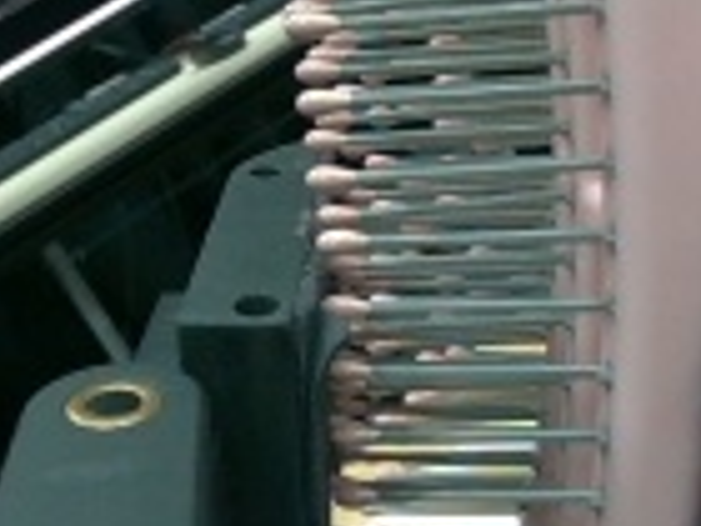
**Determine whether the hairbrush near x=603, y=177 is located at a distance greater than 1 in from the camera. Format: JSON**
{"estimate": true}

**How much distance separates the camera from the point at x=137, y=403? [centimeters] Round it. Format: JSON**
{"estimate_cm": 8}

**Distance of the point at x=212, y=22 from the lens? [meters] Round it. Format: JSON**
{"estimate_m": 1.73}

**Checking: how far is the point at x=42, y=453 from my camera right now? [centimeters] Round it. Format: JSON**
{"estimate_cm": 7}

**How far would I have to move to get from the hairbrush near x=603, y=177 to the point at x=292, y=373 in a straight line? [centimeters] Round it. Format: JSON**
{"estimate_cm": 3}

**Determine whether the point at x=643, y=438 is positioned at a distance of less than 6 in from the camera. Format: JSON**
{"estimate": true}

